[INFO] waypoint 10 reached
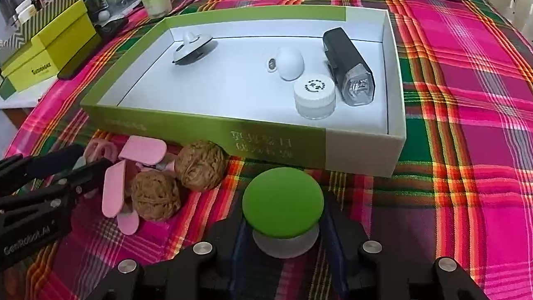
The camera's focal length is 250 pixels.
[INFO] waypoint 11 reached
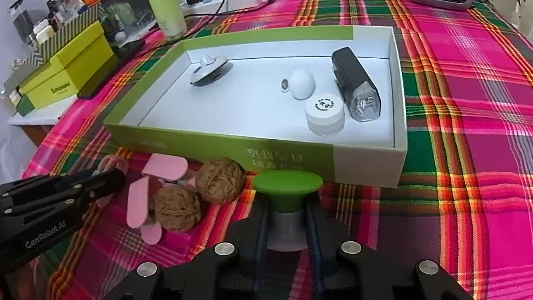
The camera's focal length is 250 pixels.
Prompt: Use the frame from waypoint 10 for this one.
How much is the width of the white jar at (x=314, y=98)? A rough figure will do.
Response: 3cm

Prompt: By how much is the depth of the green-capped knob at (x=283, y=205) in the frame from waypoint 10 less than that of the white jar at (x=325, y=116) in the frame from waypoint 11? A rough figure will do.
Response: 6cm

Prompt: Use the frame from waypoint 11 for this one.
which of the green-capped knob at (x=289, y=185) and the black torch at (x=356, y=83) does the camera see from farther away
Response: the black torch

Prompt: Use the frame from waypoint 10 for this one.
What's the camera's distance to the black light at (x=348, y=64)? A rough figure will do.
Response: 16cm

